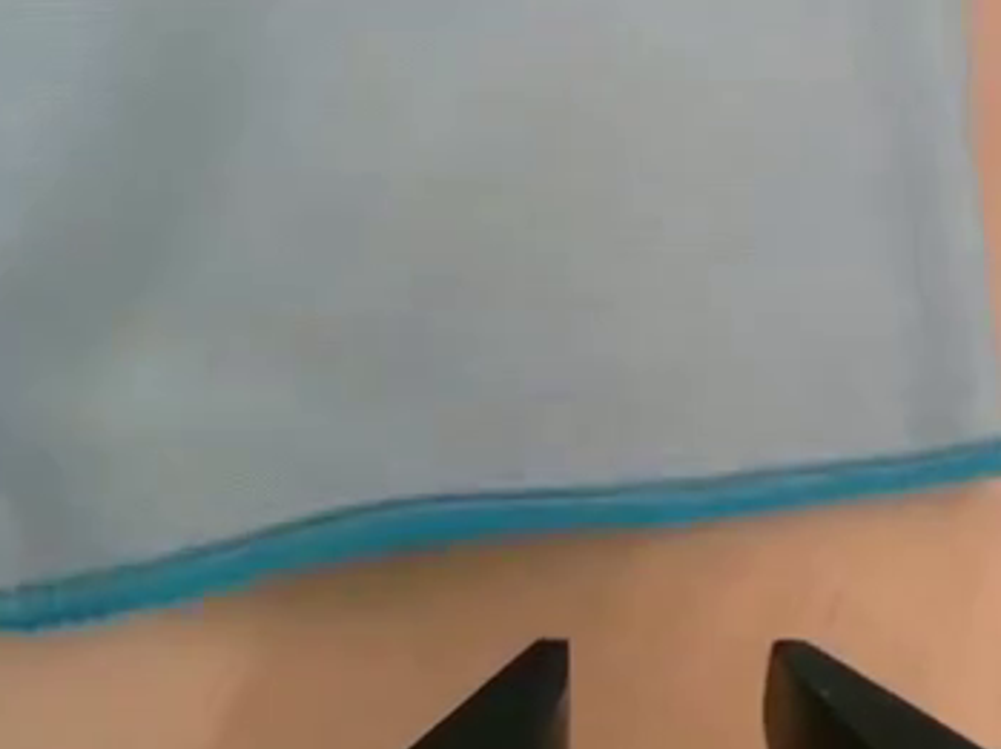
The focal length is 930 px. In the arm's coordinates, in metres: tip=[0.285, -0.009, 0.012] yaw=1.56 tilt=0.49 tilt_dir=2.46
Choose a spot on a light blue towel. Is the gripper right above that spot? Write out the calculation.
Light blue towel: pixel (190, 288)
Where the gripper would land: (607, 657)
Gap right in the image ≈ -0.055 m
Gap up in the image ≈ 0.047 m
Image right, in the arm's axes = (cos(yaw), sin(yaw)) = (cos(1.56), sin(1.56)) = (0.011, 1.000)
Image up, in the arm's axes = (-sin(yaw), cos(yaw)) = (-1.000, 0.011)
Move = gap right × image right + gap up × image up = -0.055 × (0.011, 1.000) + 0.047 × (-1.000, 0.011) = (-0.048, -0.054) m
Goal = tip + move = (0.285, -0.009) + (-0.048, -0.054) = (0.237, -0.063) m
Length of the move = √((-0.048)² + (-0.054)²) = 0.072 m
Lined up (within 0.02 m)? 0.072 ≥ 0.02, so no
